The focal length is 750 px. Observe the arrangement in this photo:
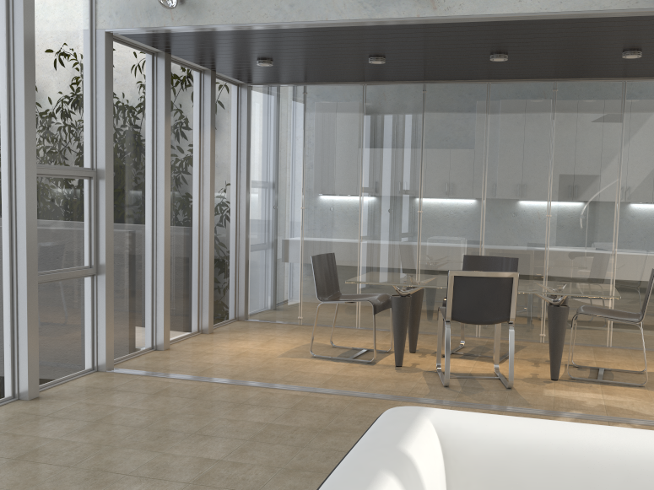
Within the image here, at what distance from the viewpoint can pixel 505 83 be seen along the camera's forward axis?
25.4ft

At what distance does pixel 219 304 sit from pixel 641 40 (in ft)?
16.3

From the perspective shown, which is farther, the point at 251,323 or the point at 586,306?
the point at 251,323

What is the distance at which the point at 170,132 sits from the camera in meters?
7.15

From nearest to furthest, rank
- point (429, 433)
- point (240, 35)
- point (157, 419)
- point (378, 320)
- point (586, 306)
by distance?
point (429, 433) → point (157, 419) → point (240, 35) → point (586, 306) → point (378, 320)

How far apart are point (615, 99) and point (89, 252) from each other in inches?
204

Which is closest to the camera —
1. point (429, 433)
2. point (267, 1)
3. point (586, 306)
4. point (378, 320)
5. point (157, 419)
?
point (429, 433)

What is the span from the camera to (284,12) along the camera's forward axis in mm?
5456

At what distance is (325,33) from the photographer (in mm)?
5756

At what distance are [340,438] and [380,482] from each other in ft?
8.46

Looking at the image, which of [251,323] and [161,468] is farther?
[251,323]

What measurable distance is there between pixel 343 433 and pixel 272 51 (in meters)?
3.50

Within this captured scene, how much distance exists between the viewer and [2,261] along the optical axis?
200 inches

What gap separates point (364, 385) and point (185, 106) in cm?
336

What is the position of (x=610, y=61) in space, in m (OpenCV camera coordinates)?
(2.48, -1.60, 6.50)

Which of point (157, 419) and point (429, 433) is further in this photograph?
point (157, 419)

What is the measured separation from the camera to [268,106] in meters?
8.48

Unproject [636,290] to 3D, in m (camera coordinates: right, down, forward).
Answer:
(3.11, 0.46, 7.40)

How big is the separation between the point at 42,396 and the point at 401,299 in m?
2.89

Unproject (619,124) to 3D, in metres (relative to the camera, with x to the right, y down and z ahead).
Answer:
(2.92, -1.20, 7.39)

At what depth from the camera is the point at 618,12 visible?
188 inches

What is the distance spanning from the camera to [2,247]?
5086mm

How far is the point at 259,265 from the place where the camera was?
8626mm
